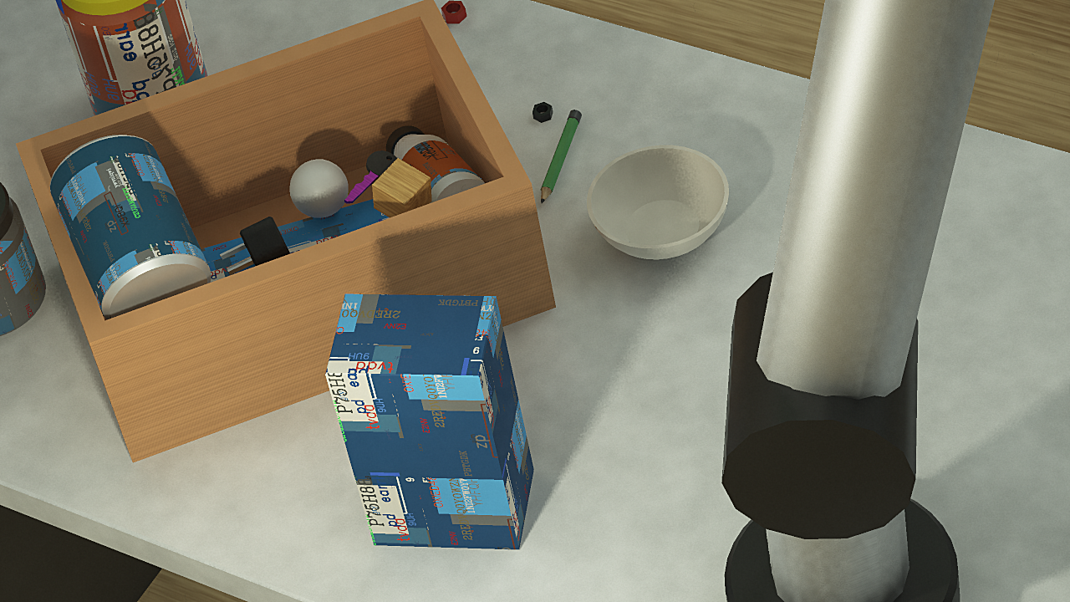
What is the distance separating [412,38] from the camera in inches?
86.52

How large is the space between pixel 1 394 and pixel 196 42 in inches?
11.77

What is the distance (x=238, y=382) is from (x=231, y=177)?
193 mm

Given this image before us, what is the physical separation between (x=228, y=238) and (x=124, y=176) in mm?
188

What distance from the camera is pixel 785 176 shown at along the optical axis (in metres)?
2.20

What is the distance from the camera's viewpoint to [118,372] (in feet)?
6.72

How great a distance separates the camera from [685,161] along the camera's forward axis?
2.19m

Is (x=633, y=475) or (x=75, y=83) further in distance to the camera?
(x=75, y=83)

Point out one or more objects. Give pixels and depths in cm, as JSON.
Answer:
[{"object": "can", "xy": [126, 224], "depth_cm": 203.6}, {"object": "nut", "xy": [451, 8], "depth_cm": 236.2}]

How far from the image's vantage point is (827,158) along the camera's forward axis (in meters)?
1.63

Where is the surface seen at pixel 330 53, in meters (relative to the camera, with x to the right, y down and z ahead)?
(-0.139, -0.168, 2.182)

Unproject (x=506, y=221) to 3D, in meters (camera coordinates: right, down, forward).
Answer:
(-0.018, -0.051, 2.080)

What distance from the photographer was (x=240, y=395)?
2103mm

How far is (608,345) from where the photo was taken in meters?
2.12

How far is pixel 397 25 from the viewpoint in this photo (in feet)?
7.17

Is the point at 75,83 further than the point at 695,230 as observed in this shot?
Yes

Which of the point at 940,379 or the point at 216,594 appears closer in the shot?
the point at 940,379

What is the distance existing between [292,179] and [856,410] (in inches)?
21.95
